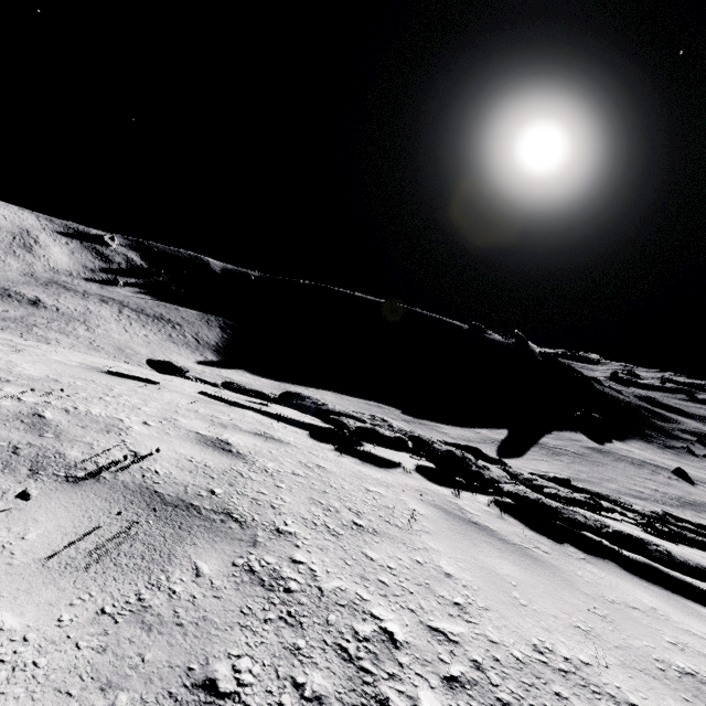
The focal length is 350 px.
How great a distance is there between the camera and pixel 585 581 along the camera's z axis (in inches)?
109

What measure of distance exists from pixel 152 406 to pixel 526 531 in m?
4.15

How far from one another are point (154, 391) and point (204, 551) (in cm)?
408

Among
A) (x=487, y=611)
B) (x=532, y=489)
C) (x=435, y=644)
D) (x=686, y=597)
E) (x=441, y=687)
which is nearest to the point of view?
(x=441, y=687)

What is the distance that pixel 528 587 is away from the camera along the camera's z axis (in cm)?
232

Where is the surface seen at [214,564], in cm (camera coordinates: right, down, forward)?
(-62, 95, 159)

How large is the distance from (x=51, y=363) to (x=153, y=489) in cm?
433

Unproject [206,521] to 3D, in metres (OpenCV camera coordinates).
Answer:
(-0.78, 0.90, 1.88)

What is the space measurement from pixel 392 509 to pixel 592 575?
179 cm

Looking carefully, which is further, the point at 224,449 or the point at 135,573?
the point at 224,449

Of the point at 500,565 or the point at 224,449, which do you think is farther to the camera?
the point at 224,449

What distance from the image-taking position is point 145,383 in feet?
18.5

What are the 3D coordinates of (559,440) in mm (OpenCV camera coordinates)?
(33307, 14122, 56844)

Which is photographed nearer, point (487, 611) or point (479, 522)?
point (487, 611)

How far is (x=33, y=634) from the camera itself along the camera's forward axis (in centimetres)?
106

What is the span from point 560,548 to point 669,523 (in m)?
15.7

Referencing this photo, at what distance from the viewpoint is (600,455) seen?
51.8m

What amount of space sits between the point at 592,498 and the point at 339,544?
823 centimetres

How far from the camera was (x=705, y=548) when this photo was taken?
7359 millimetres

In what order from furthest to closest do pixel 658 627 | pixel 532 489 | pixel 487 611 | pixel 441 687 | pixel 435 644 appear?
pixel 532 489
pixel 658 627
pixel 487 611
pixel 435 644
pixel 441 687

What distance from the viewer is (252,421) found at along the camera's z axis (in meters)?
4.98

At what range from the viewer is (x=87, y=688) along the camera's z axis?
969mm

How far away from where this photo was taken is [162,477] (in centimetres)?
218
